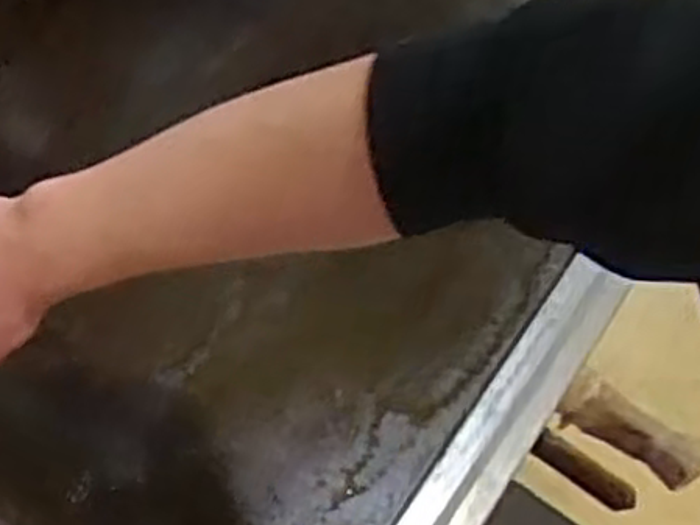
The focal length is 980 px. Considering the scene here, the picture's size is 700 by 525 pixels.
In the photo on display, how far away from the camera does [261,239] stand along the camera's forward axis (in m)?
0.498

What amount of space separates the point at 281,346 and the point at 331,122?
0.332 meters

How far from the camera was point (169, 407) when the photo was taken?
0.732 meters

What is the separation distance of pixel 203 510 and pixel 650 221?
40.1cm

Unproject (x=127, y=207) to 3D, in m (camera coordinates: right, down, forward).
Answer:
(-0.113, -0.028, 0.488)

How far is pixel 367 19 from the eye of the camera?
1.030 metres

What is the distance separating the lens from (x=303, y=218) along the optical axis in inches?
19.40

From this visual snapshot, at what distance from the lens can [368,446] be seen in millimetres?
766

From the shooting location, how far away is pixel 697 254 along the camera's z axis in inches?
16.21

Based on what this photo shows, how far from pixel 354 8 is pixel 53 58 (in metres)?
0.311

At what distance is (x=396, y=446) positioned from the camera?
77.2 centimetres

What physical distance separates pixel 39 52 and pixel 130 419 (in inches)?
14.52

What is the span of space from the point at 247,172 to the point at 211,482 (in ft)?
1.017

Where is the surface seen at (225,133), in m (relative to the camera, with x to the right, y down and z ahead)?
(-0.062, -0.063, 0.484)

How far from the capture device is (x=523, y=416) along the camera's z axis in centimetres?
79.1

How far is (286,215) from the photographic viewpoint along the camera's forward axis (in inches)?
19.39

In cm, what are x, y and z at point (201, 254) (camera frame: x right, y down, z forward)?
(-7.6, -0.4, 50.1)
